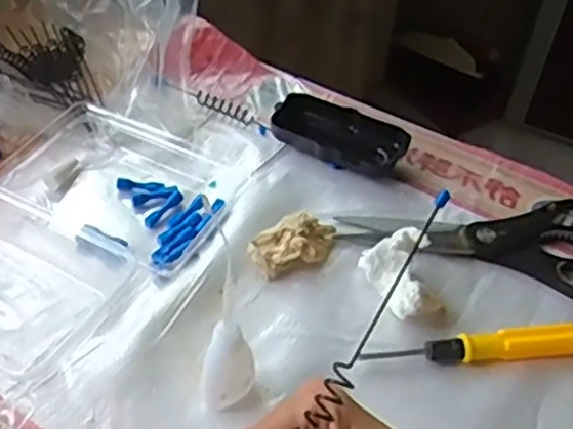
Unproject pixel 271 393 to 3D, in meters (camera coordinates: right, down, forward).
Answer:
(-0.010, 0.109, 0.437)

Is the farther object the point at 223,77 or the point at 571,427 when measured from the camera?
the point at 223,77

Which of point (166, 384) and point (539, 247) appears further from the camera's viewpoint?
point (539, 247)

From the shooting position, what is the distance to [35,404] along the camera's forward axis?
411 mm

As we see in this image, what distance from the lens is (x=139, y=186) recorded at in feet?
1.816

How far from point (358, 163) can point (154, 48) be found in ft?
0.676

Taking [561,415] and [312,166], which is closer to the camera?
[561,415]

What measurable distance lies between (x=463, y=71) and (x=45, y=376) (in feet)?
6.079

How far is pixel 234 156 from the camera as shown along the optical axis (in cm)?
59.5

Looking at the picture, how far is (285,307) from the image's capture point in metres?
0.484

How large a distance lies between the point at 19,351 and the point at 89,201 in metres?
0.143

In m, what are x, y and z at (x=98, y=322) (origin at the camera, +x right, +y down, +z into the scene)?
(-0.123, 0.071, 0.462)

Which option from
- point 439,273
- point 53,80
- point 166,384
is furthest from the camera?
point 53,80

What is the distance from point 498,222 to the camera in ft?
1.801

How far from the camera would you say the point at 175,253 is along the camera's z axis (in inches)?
19.89

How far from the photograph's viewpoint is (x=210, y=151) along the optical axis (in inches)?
23.55

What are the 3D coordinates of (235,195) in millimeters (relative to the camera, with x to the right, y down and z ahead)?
(-39, -15, 547)

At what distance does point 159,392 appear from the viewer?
0.433m

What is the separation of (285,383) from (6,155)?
313mm

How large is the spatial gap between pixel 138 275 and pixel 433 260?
0.208 meters

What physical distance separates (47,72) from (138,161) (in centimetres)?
15.6

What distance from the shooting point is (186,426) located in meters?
0.419

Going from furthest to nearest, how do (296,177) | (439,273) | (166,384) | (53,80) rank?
(53,80)
(296,177)
(439,273)
(166,384)
